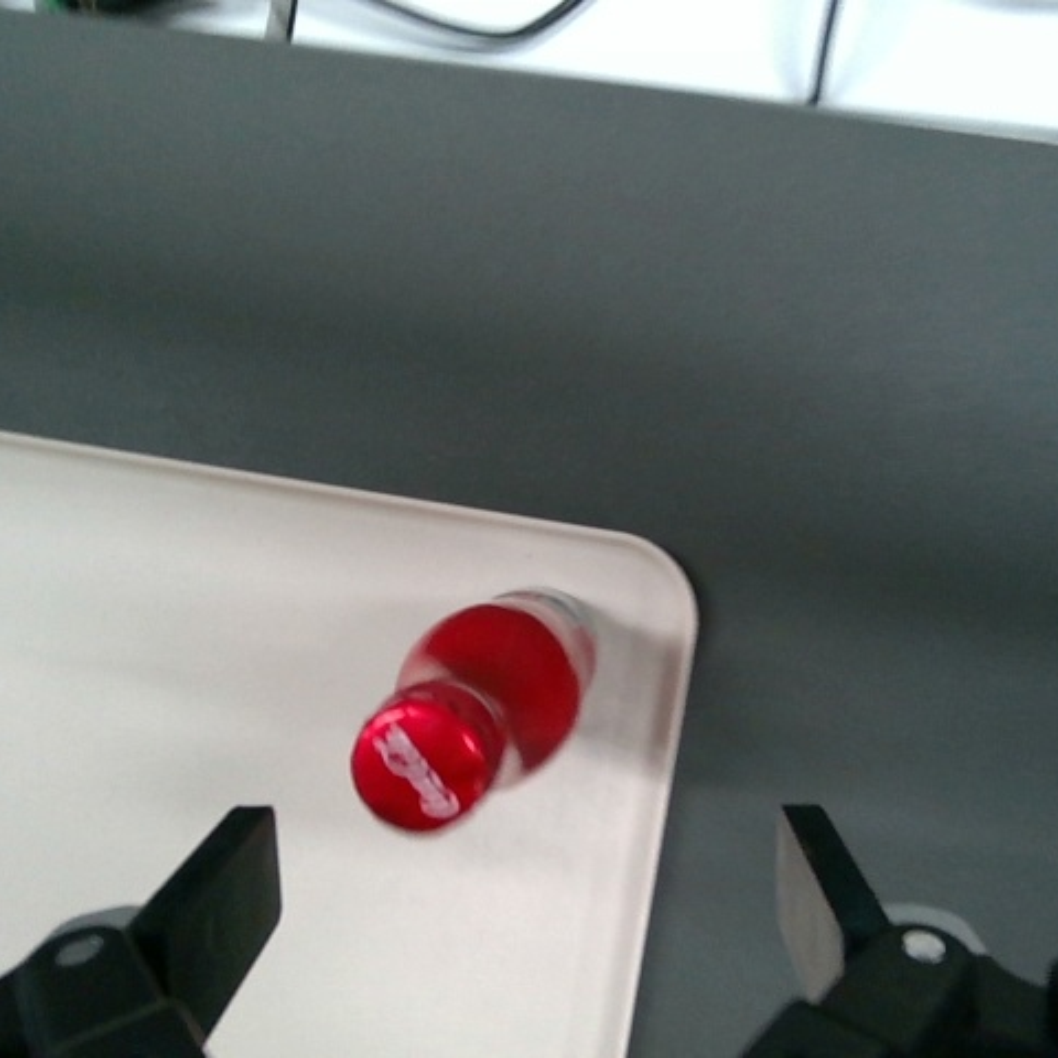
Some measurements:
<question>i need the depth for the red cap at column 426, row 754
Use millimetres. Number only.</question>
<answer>196</answer>
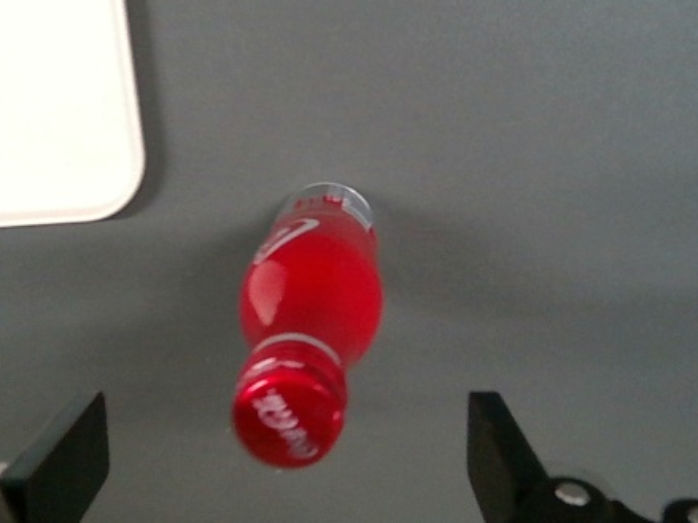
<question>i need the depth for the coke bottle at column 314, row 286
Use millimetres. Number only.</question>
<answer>194</answer>
